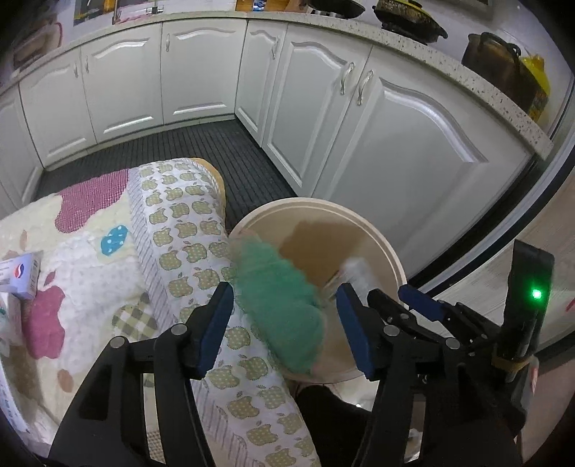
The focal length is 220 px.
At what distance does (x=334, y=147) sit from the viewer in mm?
642

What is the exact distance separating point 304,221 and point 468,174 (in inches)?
13.63

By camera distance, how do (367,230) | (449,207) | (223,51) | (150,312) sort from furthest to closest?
(223,51) > (449,207) > (367,230) > (150,312)

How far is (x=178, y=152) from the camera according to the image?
1.033 meters

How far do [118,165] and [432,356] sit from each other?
1.329m

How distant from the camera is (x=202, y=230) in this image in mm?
194

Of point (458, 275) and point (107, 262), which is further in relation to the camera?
point (458, 275)

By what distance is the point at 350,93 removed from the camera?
1.640 feet

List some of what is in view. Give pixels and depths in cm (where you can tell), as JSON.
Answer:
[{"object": "apple-print quilt", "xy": [179, 230], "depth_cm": 18.8}, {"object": "green cloth", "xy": [280, 297]}, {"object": "dark slatted floor mat", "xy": [172, 147], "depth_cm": 104.4}]

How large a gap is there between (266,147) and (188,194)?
895 mm

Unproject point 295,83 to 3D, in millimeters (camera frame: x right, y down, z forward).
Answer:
(41, -563, 682)

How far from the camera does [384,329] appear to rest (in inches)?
3.00

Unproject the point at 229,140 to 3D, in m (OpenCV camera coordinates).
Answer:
(-0.315, -0.541, 1.158)

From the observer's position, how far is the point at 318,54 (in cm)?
53.1

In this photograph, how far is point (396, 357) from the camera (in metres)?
0.061

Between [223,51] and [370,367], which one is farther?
[223,51]

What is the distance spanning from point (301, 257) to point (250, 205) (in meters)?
0.528

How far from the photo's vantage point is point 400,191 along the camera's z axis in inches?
19.10
